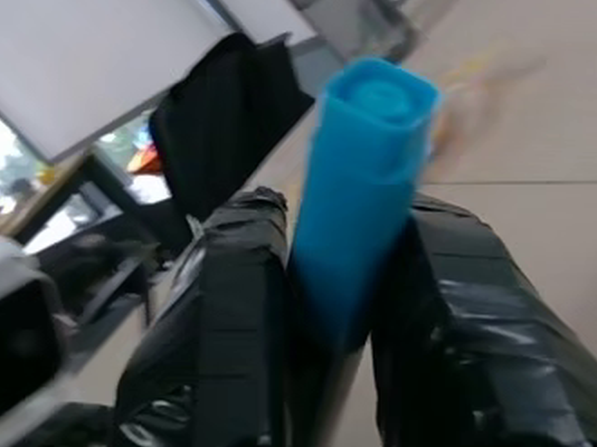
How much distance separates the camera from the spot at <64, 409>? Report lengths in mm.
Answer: 229 mm.
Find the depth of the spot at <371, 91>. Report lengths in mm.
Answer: 68 mm.
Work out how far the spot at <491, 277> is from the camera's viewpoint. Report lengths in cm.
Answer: 7.2 cm.
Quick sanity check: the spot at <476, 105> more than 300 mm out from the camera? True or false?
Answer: True.
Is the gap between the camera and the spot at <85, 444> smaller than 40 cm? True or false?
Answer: True.
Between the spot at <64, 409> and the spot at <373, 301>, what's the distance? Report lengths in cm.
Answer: 17.8 cm.
